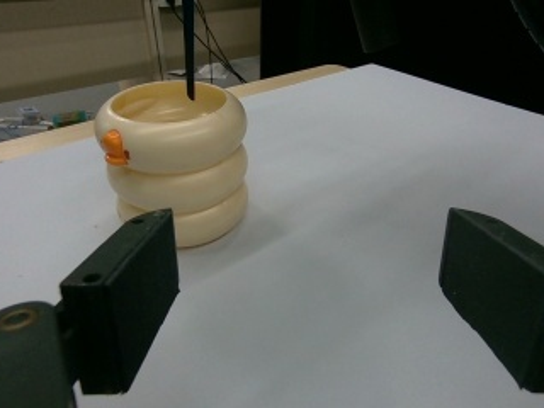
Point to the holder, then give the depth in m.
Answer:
(177,162), 0.232 m

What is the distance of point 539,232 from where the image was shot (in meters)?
0.303

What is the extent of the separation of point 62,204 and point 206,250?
0.475 ft

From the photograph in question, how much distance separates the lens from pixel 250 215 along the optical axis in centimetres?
31.7

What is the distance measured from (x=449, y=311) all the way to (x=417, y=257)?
0.050 m

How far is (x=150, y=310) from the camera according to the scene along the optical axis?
8.3 centimetres

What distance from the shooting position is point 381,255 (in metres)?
0.279

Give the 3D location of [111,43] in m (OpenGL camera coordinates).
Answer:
(-0.665, 0.666, -1.536)

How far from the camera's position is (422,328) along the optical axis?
0.228 meters

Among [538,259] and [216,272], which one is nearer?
[538,259]

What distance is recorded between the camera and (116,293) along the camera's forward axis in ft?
0.222

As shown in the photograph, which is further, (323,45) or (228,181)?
(323,45)

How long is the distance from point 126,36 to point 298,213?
61.35 inches

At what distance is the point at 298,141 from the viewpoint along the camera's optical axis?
1.397 feet

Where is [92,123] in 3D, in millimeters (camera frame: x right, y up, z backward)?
(-245, 111, -509)

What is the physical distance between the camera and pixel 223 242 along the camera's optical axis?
0.949ft

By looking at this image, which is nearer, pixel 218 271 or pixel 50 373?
pixel 50 373

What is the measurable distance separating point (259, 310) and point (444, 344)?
0.115m

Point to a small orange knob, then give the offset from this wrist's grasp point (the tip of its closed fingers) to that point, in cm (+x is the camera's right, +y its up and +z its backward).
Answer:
[114,148], offset (-10.8, 4.1, -11.2)
